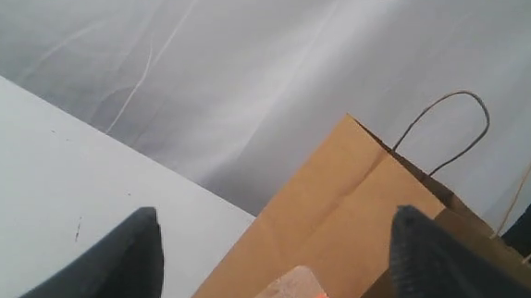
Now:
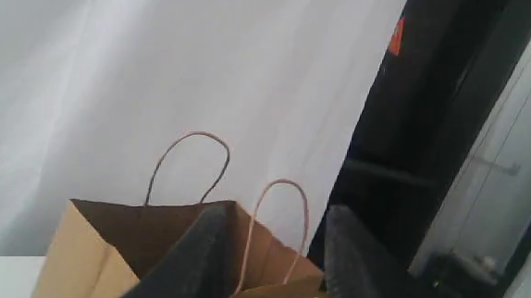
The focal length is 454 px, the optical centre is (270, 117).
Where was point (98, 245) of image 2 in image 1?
[373, 148]
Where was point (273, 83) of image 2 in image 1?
[479, 123]
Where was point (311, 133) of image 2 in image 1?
[502, 190]
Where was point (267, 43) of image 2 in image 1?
[486, 80]
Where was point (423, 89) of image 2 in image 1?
out of view
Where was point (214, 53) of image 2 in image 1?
[431, 74]
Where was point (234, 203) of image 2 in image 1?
[454, 193]
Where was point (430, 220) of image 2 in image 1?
out of view
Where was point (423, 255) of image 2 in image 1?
out of view
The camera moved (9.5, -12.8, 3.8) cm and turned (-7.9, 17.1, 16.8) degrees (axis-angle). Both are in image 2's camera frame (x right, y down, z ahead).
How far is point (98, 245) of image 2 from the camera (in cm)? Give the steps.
Match in image 1: (373, 148)
Lens distortion: small
Without the rotation = (373, 148) rotated by (7.9, -17.1, -16.8) degrees = (233, 75)
Shift in y = 75 - 245 = -170 px
Pixels from centre = 75 - 117 = -42 px
Depth = (focal length * move down - pixels from centre * move ahead) / shift = (454 * (-12.8) - (-42) * 3.8) / (-170) = (-5811.2 - (-159.6)) / (-170) = -5651.6 / (-170) = 33.2 cm
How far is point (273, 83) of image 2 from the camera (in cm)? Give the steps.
Match in image 1: (479, 123)
Lens distortion: small
Without the rotation = (479, 123) rotated by (7.9, -17.1, -16.8) degrees = (319, 25)
Shift in y = 25 - 83 = -58 px
Pixels from centre = 25 - 117 = -92 px
Depth = (focal length * move down - pixels from centre * move ahead) / shift = (454 * (-12.8) - (-92) * 3.8) / (-58) = (-5811.2 - (-349.6)) / (-58) = -5461.6 / (-58) = 94.2 cm
